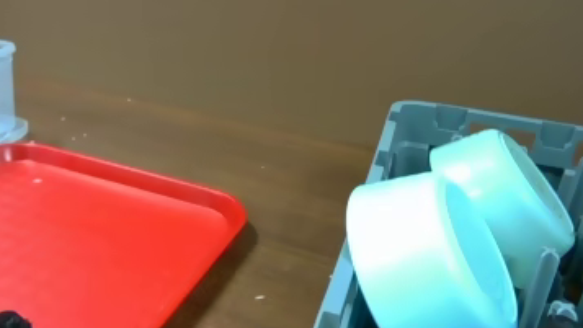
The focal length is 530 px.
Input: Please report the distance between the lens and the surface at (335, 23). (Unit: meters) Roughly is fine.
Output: 0.60 meters
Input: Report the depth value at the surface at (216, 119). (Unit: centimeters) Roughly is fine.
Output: 69 centimeters
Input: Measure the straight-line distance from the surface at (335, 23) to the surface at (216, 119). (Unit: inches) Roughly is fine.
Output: 8 inches
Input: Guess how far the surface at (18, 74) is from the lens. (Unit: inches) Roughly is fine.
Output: 32 inches
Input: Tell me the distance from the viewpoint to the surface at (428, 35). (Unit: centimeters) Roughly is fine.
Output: 57 centimeters
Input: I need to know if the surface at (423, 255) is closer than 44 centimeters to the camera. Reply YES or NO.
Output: YES
